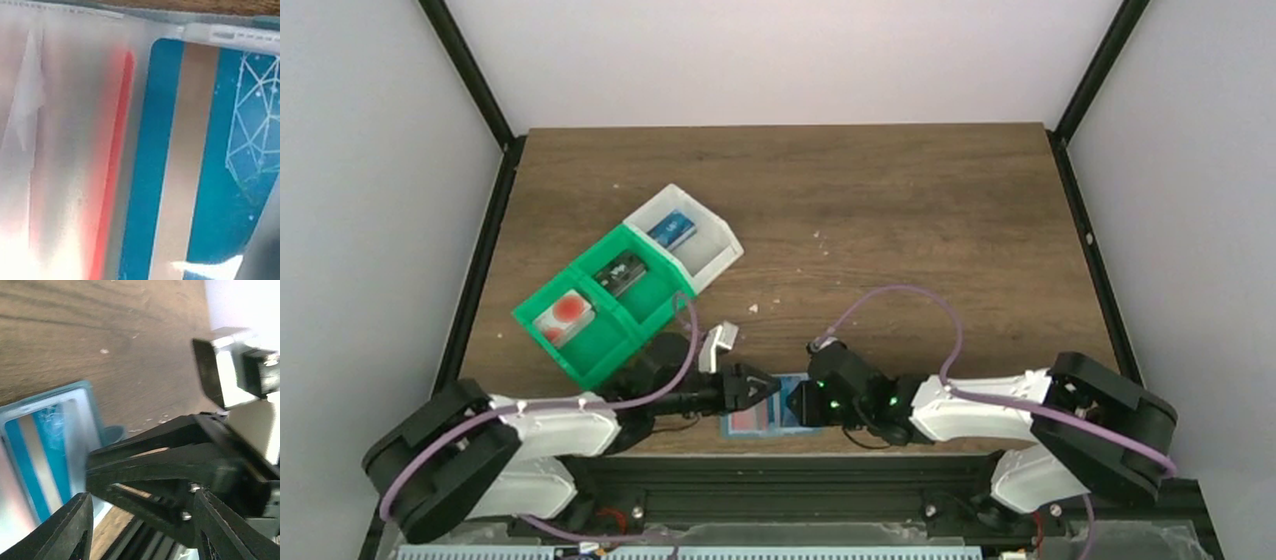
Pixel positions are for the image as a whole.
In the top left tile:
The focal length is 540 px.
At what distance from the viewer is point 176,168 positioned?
111mm

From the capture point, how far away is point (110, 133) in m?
0.122

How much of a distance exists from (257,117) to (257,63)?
10 mm

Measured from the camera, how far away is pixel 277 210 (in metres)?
0.096

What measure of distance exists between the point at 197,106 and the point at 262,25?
0.86 inches

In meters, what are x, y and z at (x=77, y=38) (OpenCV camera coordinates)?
(-0.014, -0.024, 0.132)

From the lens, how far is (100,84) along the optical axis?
4.90 inches

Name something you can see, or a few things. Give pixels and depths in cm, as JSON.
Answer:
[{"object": "blue card", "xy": [206, 170], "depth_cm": 10.6}, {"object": "red-edged card", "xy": [66, 191], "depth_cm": 13.0}]

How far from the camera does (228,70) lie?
4.03 inches

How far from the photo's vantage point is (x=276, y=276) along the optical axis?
96mm

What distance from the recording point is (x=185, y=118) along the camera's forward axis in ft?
0.357

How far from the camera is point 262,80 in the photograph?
98mm

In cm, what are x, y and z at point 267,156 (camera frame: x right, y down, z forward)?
(2.3, 0.3, 9.7)

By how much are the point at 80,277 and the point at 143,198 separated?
0.027m

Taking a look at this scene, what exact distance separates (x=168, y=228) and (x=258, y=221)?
0.021 meters
